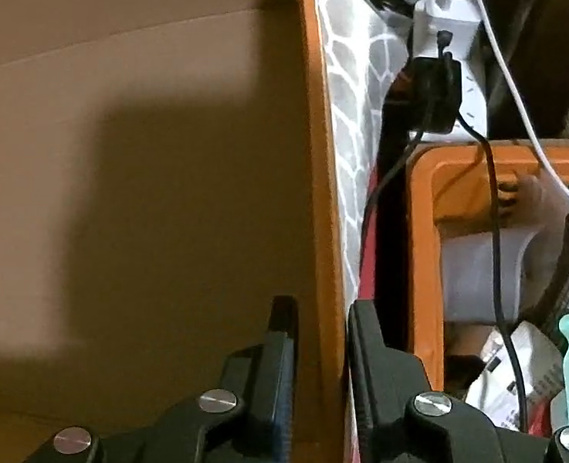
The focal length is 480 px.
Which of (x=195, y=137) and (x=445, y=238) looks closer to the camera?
(x=195, y=137)

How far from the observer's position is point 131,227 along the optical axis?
228 millimetres

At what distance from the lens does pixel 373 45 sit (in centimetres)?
27.9

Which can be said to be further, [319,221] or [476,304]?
[476,304]

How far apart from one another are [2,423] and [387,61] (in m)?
0.315

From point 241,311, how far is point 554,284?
17.6 cm

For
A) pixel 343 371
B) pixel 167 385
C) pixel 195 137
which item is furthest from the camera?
pixel 195 137

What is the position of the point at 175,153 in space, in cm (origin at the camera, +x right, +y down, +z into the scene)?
(-5.6, -3.9, 23.6)

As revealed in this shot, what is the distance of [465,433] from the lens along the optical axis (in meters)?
0.071

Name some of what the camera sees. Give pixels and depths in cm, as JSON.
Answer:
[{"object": "open orange cardboard box", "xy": [86, 200], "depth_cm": 23.7}]

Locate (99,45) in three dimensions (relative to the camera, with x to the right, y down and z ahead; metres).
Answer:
(-0.121, -0.116, 0.273)

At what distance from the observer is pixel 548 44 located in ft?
1.023

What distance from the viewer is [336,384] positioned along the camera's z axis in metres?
0.105

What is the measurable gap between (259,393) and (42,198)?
20.9 centimetres

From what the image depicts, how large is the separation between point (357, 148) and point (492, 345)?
0.135m

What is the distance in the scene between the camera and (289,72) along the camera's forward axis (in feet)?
0.789

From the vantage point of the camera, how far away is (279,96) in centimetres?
23.6

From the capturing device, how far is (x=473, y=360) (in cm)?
25.1
